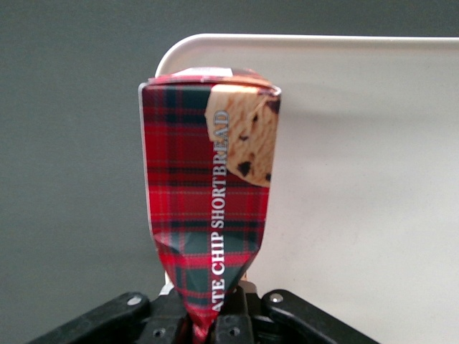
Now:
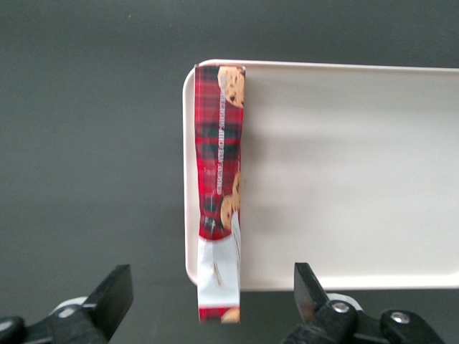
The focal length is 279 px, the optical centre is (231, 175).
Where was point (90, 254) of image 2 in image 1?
[40, 309]
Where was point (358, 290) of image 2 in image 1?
out of view
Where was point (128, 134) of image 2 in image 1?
[81, 144]
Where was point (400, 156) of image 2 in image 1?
out of view
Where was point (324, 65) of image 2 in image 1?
[376, 34]
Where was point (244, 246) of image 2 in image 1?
hidden
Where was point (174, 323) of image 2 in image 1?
out of view
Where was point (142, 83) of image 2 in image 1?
[98, 68]
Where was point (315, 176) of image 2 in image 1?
[356, 201]
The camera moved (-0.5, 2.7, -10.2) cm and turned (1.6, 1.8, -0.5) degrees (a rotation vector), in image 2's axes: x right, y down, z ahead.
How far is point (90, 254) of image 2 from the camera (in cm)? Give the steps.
Same point in image 1: (40, 309)
Lens distortion: small
With the camera's turn undone = (40, 309) rotated by (-1.6, -1.8, 0.5) degrees = (23, 320)
Shift in x = 23 - 90 = -67 px
Pixels from centre = 23 - 231 = -208 px
Depth = (focal length · move right - pixels from centre · move ahead) / shift = (279 · (-0.5) - (-208) · (-10.2)) / (-67) = (-139.5 - 2121.6) / (-67) = -2261.1 / (-67) = 33.7 cm
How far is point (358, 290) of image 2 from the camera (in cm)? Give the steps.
Same point in image 1: out of view, so can't triangulate
Depth ≈ 36.3 cm
